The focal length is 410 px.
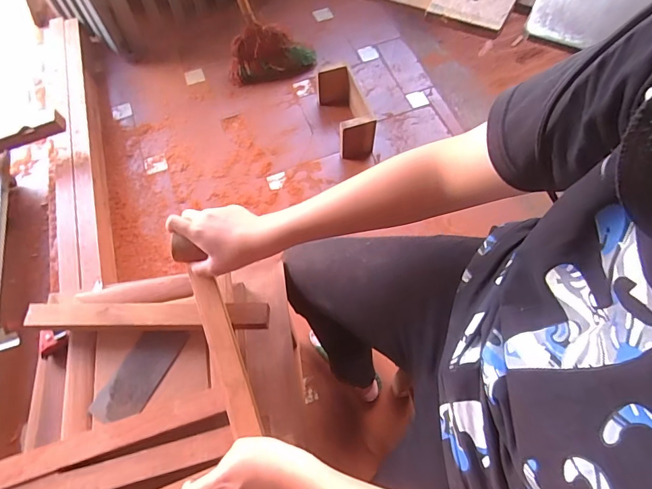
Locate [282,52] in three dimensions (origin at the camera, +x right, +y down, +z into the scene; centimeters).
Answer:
(-16.8, -73.6, 157.5)

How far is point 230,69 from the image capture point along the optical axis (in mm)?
1591

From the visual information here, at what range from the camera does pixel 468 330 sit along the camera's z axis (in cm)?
42.3

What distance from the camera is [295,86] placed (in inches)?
63.05

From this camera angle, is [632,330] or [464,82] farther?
[464,82]

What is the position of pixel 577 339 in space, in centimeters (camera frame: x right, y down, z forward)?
(18.2, 6.9, 29.9)

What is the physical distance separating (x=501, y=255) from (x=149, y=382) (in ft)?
1.633

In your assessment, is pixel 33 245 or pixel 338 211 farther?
pixel 33 245

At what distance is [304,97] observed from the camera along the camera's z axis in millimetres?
1575

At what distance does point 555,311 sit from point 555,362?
3.8 cm

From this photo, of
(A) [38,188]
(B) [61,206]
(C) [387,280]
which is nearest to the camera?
(C) [387,280]

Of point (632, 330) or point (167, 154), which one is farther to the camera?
point (167, 154)

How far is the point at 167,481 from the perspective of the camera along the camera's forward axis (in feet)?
1.602

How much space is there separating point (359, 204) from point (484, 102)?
125.4cm

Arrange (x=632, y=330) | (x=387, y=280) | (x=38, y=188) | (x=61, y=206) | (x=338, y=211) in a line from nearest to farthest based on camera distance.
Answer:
(x=632, y=330)
(x=338, y=211)
(x=387, y=280)
(x=61, y=206)
(x=38, y=188)

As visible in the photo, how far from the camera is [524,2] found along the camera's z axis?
56.9 centimetres

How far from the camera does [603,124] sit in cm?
26.1

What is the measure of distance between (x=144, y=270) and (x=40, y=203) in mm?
512

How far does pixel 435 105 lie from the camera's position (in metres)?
1.546

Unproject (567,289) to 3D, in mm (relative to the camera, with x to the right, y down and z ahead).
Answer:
(178, 33, 304)

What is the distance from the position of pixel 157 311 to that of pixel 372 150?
3.344ft

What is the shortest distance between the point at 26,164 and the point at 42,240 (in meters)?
0.346

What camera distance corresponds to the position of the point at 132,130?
1.530 metres
